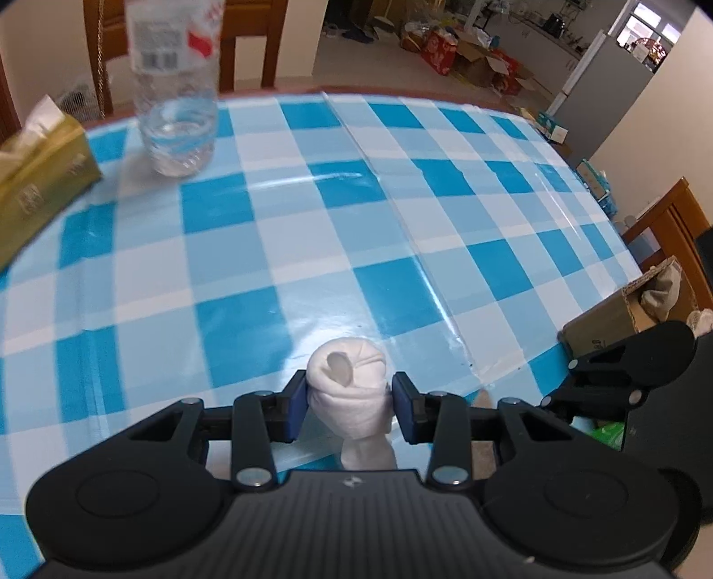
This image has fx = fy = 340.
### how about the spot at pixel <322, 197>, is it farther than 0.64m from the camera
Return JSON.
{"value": false}

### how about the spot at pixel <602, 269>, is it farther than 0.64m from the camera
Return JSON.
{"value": false}

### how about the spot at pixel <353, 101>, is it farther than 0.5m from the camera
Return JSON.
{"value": false}

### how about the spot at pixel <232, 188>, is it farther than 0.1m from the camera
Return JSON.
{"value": true}

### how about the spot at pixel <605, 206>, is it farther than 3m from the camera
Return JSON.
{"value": false}

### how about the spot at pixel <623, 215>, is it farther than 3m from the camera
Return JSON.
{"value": false}

